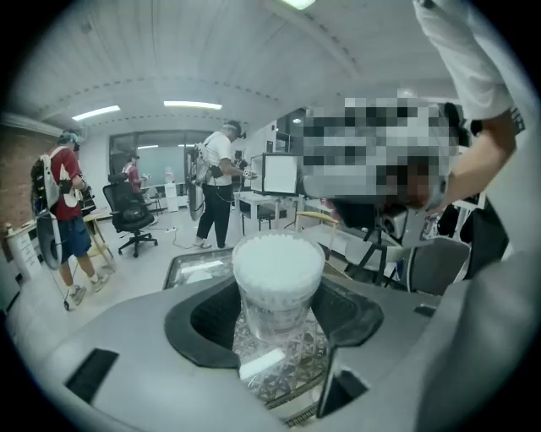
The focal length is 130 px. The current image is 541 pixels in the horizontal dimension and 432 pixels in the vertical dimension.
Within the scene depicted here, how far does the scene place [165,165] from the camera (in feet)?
10.605

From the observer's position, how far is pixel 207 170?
1179mm

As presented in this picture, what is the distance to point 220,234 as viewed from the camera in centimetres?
153.2

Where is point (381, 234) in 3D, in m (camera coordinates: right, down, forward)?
(1.036, 0.191, 0.994)

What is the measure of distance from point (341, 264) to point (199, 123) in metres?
5.126

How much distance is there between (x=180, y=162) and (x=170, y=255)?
343.9cm

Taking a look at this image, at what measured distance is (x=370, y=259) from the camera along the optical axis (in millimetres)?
808

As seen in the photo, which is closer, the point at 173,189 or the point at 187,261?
the point at 187,261

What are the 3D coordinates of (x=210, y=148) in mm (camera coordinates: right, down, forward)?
(-629, -666, 1121)

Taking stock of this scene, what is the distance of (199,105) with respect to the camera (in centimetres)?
190.3

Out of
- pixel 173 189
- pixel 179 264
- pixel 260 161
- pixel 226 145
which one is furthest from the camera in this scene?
pixel 173 189

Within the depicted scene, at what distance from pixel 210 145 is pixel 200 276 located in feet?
4.178

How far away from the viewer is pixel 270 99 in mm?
2345

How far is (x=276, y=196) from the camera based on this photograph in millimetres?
1436

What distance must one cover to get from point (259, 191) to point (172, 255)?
143.9 cm

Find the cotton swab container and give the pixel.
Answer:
(277,278)

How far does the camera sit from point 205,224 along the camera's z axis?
1.521m

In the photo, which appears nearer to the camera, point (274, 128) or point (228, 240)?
point (228, 240)
